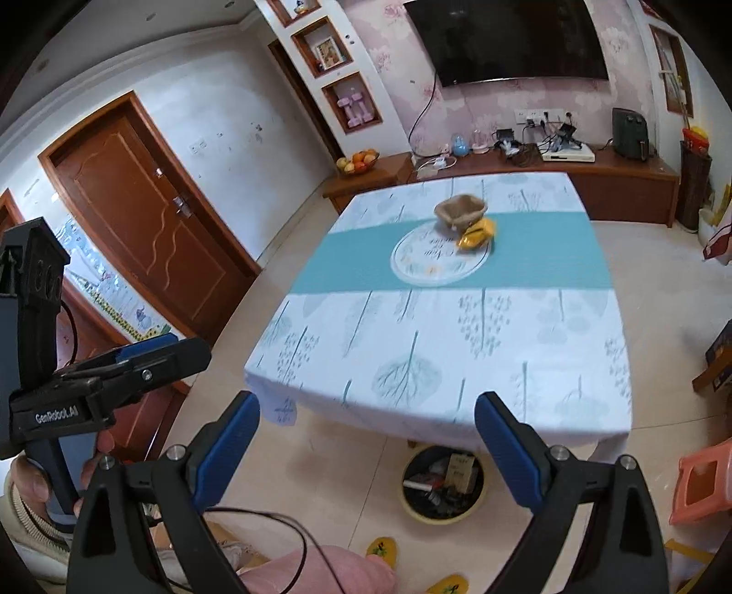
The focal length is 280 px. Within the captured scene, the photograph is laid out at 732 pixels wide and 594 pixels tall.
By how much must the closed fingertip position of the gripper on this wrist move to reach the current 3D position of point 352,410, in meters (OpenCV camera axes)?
(-0.023, 0.110, 0.283)

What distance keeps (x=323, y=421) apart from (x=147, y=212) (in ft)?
6.468

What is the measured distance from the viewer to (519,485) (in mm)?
67

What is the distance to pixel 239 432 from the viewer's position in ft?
0.291

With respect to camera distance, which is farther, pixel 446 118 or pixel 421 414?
pixel 446 118

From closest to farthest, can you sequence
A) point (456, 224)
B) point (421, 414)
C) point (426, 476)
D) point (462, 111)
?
point (421, 414)
point (456, 224)
point (426, 476)
point (462, 111)

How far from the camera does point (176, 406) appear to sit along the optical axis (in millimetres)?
1657

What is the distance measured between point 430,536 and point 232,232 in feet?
8.070

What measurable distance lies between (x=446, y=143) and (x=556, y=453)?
1.932 meters

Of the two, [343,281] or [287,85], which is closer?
[343,281]

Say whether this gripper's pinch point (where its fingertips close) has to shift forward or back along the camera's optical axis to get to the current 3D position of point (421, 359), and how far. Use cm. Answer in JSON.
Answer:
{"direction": "forward", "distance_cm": 26.0}

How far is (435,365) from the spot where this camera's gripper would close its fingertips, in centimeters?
26.3

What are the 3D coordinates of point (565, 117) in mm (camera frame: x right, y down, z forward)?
(1203, -1203, 1047)

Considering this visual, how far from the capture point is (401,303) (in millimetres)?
477

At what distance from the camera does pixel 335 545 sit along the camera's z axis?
76.0 cm

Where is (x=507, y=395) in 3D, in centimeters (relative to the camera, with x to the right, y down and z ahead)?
(17.1, 9.8, 30.2)

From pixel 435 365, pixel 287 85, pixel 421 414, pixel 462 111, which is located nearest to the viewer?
pixel 421 414

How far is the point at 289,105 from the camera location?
97.34 inches

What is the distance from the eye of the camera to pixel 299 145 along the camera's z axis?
2701 millimetres

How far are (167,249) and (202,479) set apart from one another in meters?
2.324

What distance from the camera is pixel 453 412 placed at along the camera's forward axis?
320mm

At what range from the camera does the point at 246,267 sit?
2.287 meters

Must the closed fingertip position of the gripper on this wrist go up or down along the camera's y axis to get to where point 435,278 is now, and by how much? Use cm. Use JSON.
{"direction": "up", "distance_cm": 10.1}

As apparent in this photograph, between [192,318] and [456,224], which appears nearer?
[456,224]

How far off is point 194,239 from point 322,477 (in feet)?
6.649

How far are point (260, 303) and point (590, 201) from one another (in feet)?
7.513

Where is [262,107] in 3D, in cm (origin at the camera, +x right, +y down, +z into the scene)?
(-108.2, -215.7, 216.9)
